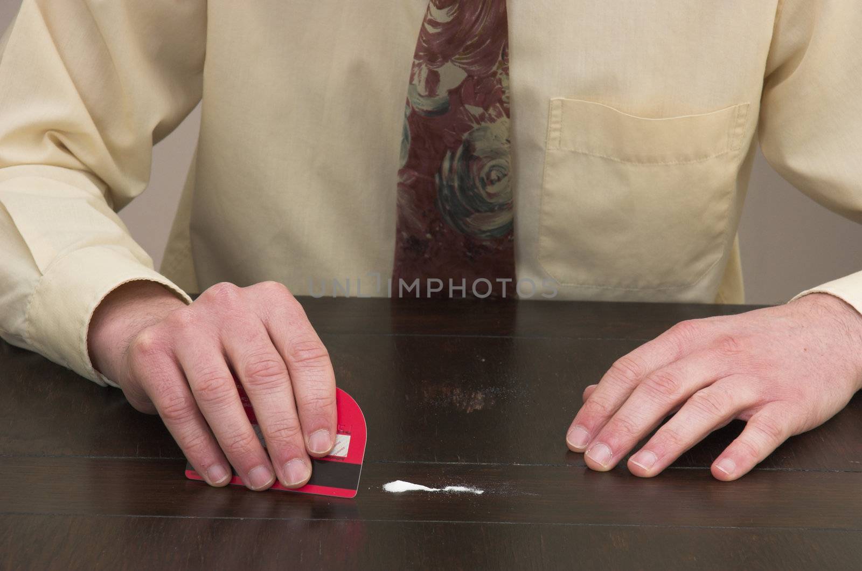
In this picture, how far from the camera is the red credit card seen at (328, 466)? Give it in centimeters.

Around 52.9 centimeters.

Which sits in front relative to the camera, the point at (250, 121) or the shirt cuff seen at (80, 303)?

The shirt cuff seen at (80, 303), I think.

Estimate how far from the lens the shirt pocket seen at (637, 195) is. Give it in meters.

Roughly 0.767 meters from the viewpoint.

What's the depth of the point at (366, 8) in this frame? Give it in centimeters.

Its depth is about 75.9 centimeters.

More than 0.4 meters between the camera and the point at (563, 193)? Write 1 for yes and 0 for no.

1

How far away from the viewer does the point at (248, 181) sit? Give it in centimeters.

Roughly 79.6 centimeters from the viewpoint.

